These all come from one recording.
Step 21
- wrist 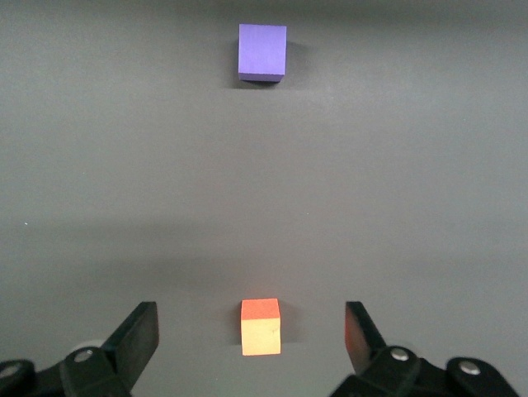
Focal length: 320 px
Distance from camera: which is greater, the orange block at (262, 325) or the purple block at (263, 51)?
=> Of the pair the orange block at (262, 325) and the purple block at (263, 51), the one farther out is the orange block.
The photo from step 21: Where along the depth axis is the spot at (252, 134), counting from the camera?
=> The spot at (252, 134) appears at a camera distance of 492 mm.
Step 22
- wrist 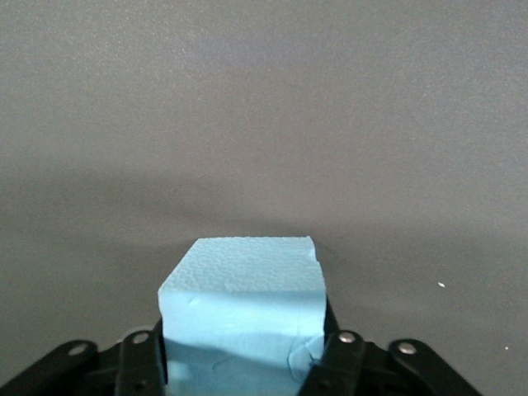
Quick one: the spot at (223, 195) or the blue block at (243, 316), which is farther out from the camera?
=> When the blue block at (243, 316) and the spot at (223, 195) are compared by camera distance, the farther is the spot at (223, 195).
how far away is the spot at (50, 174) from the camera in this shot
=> The camera sees the spot at (50, 174) at a depth of 162 mm.
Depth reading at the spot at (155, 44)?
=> By my estimate, the spot at (155, 44) is 150 mm from the camera.
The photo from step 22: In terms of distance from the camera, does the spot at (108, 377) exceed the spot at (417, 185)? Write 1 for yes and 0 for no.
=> 0
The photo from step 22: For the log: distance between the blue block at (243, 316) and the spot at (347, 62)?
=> Going straight from the blue block at (243, 316) to the spot at (347, 62) covers 121 mm.
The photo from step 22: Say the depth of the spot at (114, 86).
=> From the lens, the spot at (114, 86) is about 154 mm away.
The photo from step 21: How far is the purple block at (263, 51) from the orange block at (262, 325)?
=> Going straight from the purple block at (263, 51) to the orange block at (262, 325) covers 393 mm.
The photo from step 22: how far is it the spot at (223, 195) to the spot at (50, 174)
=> The distance of the spot at (223, 195) from the spot at (50, 174) is about 90 mm.
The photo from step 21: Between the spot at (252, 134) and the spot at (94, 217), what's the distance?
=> The spot at (252, 134) and the spot at (94, 217) sit about 283 mm from each other.
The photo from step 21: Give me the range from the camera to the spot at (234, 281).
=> The depth at the spot at (234, 281) is 537 mm.
